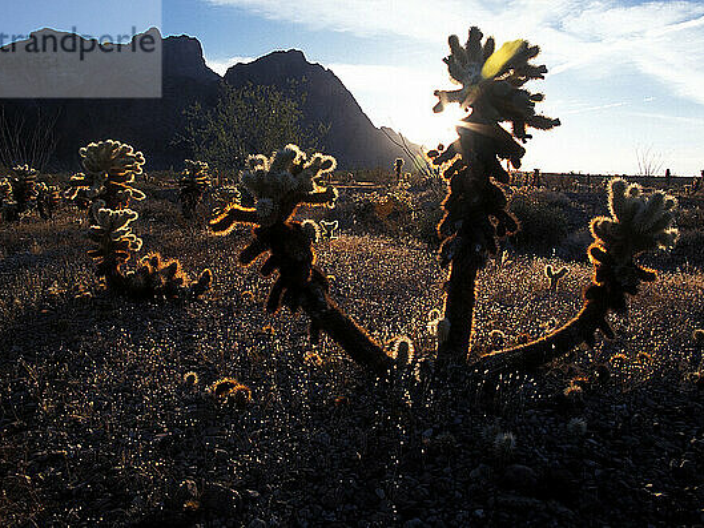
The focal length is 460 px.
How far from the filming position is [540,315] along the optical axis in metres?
6.64

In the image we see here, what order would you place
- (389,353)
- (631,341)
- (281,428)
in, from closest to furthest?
1. (281,428)
2. (389,353)
3. (631,341)

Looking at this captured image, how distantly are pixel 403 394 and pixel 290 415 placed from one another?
1054 millimetres

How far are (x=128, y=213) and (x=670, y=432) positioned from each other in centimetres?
716

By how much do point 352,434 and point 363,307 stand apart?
316 cm

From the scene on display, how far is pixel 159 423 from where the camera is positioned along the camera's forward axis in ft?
13.5

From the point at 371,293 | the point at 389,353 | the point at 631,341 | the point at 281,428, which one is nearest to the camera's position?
the point at 281,428

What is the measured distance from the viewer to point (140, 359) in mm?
5290

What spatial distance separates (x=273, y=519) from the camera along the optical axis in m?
3.00

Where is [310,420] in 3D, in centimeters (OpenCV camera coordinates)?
(-37, 140, 406)

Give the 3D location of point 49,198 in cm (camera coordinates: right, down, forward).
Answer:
(-999, -216, 1528)

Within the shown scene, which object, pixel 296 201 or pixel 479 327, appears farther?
pixel 479 327

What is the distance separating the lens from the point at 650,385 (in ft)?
14.6

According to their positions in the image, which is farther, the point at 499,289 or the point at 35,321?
the point at 499,289

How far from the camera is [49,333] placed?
19.5 ft

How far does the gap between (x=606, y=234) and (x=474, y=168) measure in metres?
1.38

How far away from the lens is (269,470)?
3.48 metres

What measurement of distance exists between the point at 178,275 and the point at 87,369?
7.88 ft

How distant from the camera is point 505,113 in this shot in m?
4.11

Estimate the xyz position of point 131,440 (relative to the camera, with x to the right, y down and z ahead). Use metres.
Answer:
(-1.85, 1.48, 3.86)

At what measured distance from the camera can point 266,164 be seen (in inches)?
158

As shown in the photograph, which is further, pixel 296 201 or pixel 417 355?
pixel 417 355

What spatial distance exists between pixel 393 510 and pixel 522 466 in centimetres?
101
